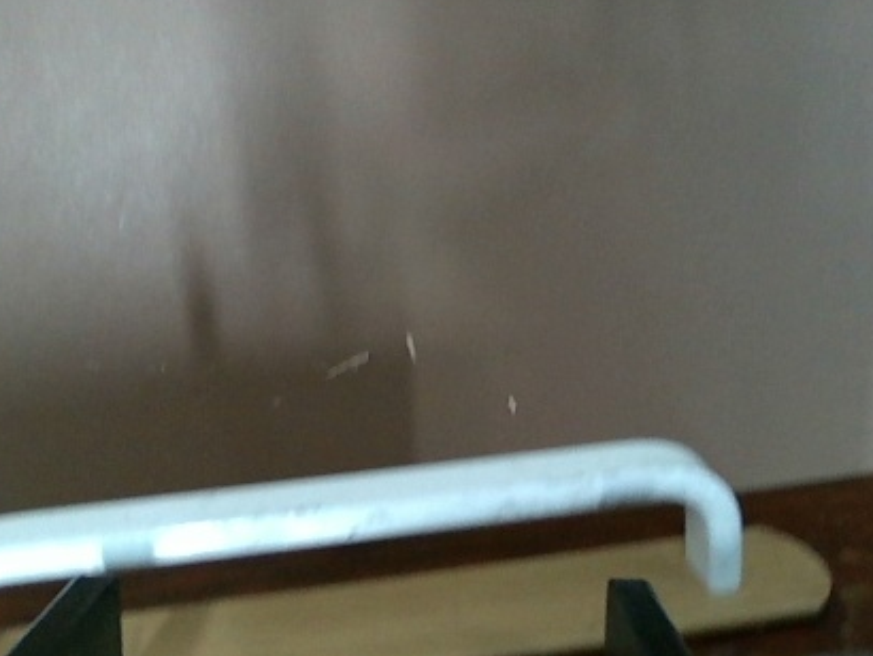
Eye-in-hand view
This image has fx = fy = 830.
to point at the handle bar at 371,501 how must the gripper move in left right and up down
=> It needs 1 mm right and 21 mm up.
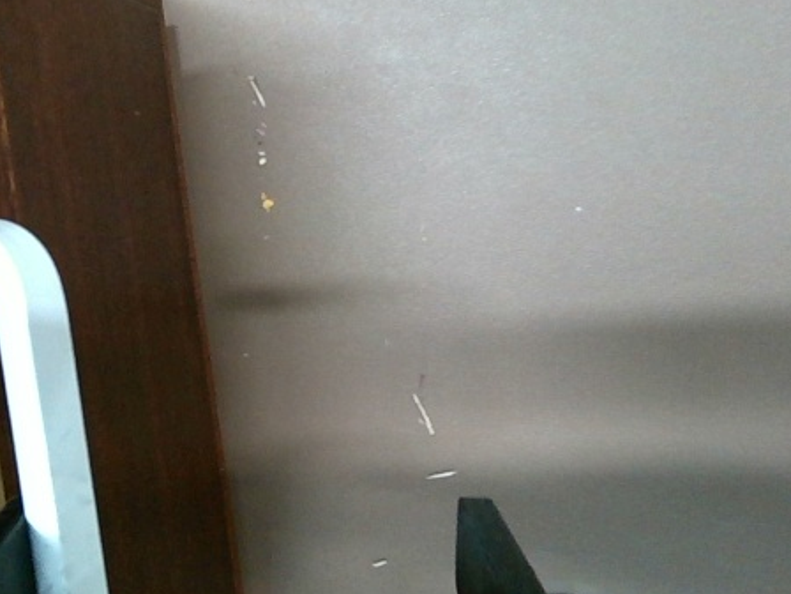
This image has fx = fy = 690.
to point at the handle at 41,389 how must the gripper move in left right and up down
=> It needs 41 mm left and 38 mm up.
